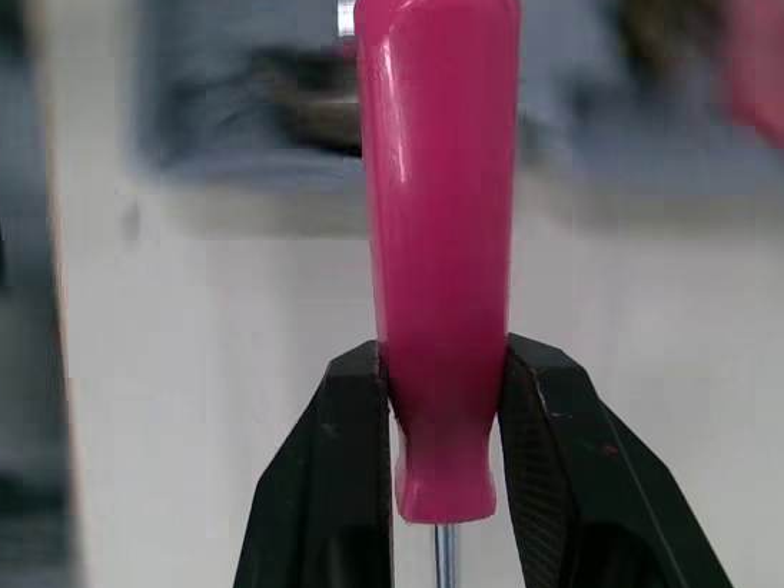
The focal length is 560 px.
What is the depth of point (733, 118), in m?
0.15
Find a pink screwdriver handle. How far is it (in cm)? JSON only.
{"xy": [435, 26], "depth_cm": 7.2}
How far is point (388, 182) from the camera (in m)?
0.08
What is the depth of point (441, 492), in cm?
9.7
